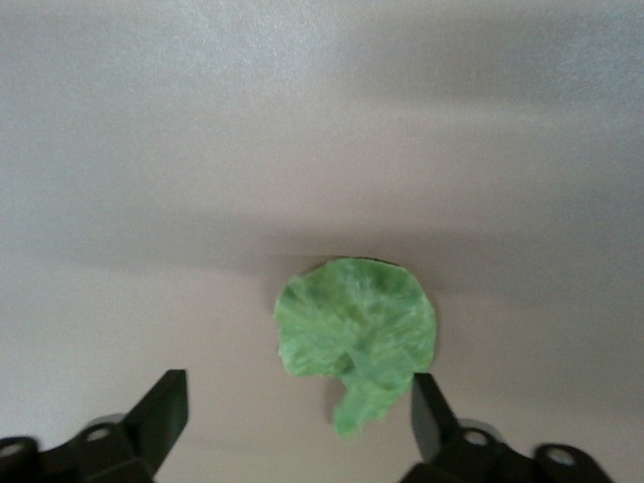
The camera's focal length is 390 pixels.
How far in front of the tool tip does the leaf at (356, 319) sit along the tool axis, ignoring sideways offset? 7.5 centimetres
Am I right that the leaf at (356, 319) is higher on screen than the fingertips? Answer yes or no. Yes
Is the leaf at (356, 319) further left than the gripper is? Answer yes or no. No
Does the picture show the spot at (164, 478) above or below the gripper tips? Below
